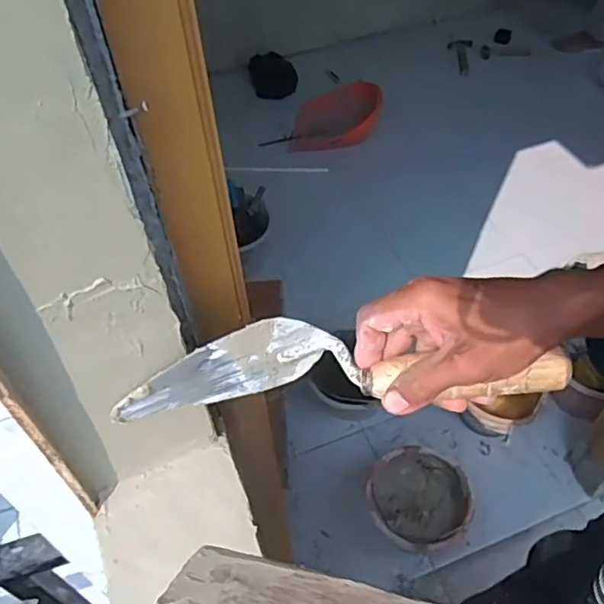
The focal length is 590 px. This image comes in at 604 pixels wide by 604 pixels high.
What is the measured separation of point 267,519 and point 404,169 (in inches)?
64.17

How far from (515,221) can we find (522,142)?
56.3cm

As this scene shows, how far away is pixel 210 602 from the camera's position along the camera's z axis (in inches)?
11.62

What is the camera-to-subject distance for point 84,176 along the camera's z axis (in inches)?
11.35

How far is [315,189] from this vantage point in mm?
2378

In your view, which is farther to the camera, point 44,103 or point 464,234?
point 464,234

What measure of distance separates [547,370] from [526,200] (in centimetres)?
200.7

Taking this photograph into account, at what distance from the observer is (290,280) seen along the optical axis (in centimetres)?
210.1

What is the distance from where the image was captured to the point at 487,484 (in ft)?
4.997

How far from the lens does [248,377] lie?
450 mm

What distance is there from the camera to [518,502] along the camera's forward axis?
4.901ft

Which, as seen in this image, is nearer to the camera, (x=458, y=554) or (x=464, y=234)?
(x=458, y=554)

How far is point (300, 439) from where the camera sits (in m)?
1.561

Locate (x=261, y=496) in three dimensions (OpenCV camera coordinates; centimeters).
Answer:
(-10.2, 48.6, 148.3)

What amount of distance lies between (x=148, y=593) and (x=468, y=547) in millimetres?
1190

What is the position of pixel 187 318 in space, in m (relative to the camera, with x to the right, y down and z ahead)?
(-0.091, 0.013, 0.472)

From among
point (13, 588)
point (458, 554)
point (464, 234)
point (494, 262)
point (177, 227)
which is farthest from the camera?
point (464, 234)

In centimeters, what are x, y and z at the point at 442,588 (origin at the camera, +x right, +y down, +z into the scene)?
(33.4, 68.0, 140.6)

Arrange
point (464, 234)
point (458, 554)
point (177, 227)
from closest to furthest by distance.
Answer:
point (177, 227) → point (458, 554) → point (464, 234)

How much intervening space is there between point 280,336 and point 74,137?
0.647 feet

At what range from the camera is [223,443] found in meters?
0.511

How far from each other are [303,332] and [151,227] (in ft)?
0.416

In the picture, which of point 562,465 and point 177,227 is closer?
point 177,227
